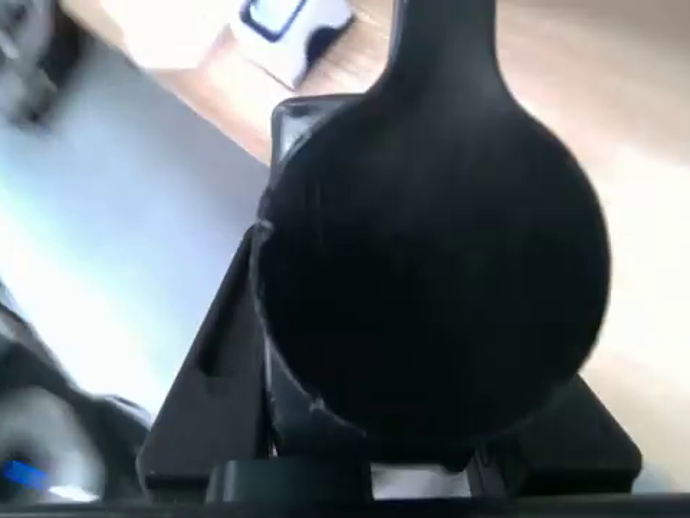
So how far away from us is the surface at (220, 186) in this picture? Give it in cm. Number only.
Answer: 151.1
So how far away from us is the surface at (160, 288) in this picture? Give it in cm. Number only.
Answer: 146.9
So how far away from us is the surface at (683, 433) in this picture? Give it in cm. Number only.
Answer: 31.1
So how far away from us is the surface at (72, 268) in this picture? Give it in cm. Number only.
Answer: 166.1
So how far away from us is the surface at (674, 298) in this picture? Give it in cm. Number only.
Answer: 33.1
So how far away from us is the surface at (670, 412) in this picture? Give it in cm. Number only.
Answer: 31.6
